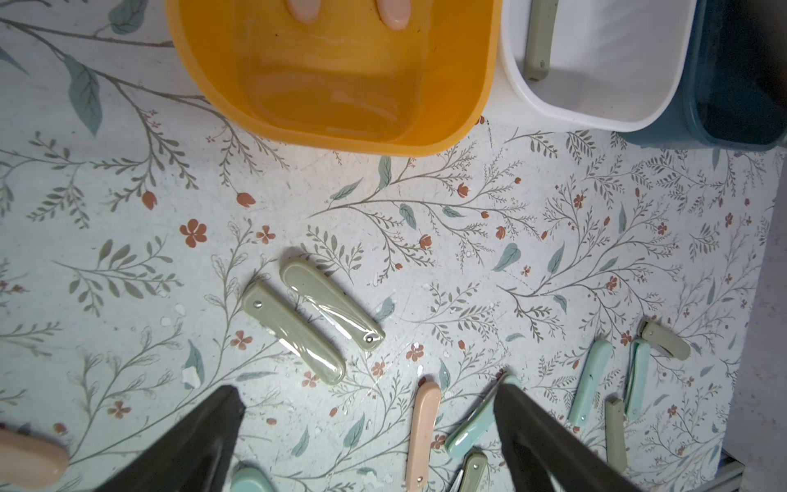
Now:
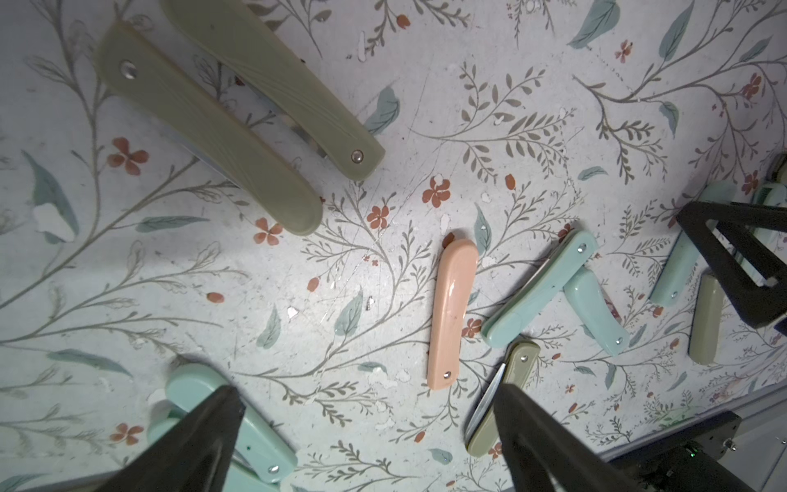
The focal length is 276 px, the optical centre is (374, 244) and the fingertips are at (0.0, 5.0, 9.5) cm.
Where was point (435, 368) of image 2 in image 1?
[411, 473]
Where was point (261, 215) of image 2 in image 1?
[308, 369]
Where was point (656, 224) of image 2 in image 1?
[564, 366]
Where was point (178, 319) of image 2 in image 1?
[246, 436]
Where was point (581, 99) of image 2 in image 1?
[503, 296]
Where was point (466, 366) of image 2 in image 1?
[434, 471]
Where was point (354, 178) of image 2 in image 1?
[366, 348]
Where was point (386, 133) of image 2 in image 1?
[386, 321]
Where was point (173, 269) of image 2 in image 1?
[250, 403]
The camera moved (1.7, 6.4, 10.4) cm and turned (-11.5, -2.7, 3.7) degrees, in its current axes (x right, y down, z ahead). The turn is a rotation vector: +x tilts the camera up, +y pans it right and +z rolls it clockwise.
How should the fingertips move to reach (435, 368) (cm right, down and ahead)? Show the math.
Same point in image 1: (411, 473)
Lens distortion: small, but non-square pixels can throw off triangulation
Depth by eye ≈ 18.8 cm
Right of the camera ≈ 4.2 cm
Down from the camera ≈ 8.0 cm
From the fingertips = (right, down, depth) - fingertips = (4.2, 8.0, 18.8) - (0.0, 5.0, 9.5) = (4.2, 3.0, 9.3) cm
Between the fingers? no
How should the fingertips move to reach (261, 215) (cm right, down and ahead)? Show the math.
Same point in image 1: (308, 369)
Lens distortion: small, but non-square pixels can throw off triangulation
Depth by eye ≈ 13.5 cm
Right of the camera = (x - centre x) · depth / focal length = (261 - 374) · 13.5 / 276 = -5.5 cm
Down from the camera = (y - centre y) · depth / focal length = (215 - 244) · 13.5 / 276 = -1.4 cm
From the fingertips = (right, down, depth) - fingertips = (-5.5, -1.4, 13.5) - (0.0, 5.0, 9.5) = (-5.5, -6.4, 4.0) cm
Between the fingers? no
